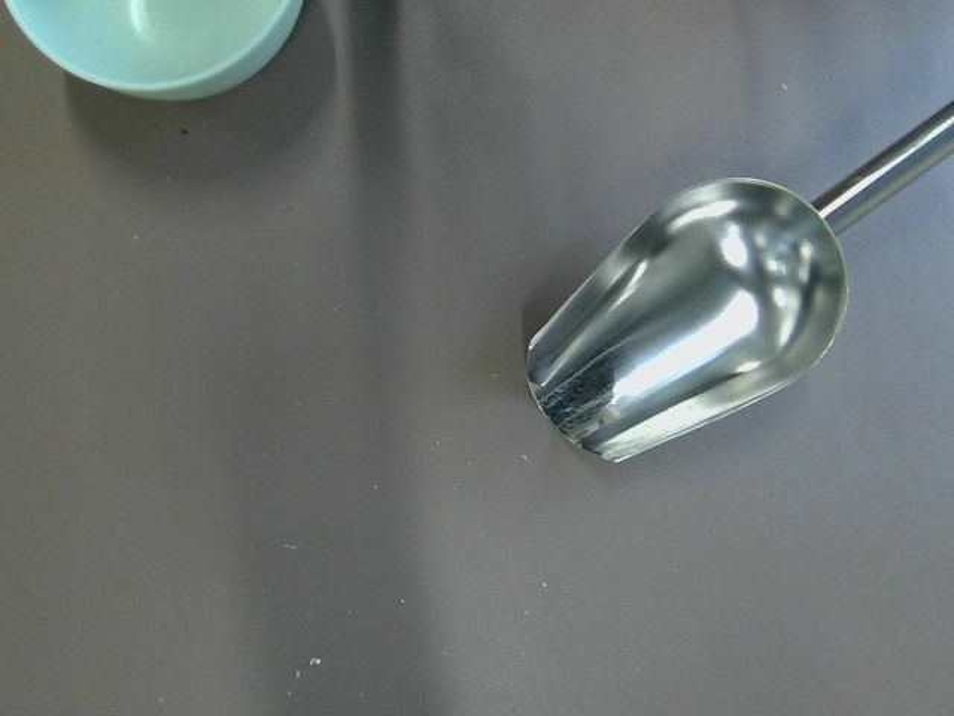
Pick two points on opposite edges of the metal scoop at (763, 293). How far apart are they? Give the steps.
Physical size ≈ 9.8 cm
Edges: (710, 182), (802, 374)
Apparent size = √((802 - 710)² + (374 - 182)²) = 213 px
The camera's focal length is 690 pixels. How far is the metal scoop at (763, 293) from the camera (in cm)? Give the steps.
Distance from the camera = focal length × physical size / apparent size = 690 × 9.8 / 213 = 31.7 cm
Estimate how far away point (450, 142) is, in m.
0.348
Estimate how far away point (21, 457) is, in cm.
34.2
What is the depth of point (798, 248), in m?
0.305
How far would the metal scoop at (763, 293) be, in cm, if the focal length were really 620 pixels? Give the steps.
Distance from the camera = focal length × physical size / apparent size = 620 × 9.8 / 213 = 28.5 cm
